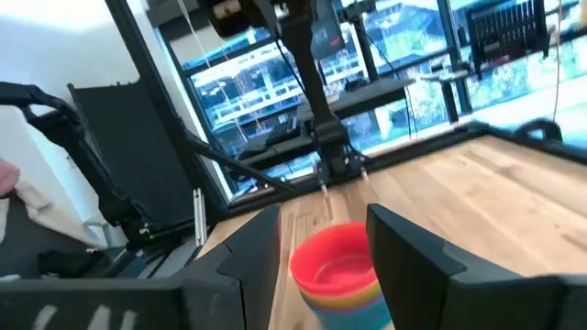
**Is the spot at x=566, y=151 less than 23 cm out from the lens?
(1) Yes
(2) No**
2

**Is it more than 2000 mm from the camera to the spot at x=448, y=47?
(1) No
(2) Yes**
2

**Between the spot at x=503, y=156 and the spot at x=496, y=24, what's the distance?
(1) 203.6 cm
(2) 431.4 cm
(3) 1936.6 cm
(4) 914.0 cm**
1

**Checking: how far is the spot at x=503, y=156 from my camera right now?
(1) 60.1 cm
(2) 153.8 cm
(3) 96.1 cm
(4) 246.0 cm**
1

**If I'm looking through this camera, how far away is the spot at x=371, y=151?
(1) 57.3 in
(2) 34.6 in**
2

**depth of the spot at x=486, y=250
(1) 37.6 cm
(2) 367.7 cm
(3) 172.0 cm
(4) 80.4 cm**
1

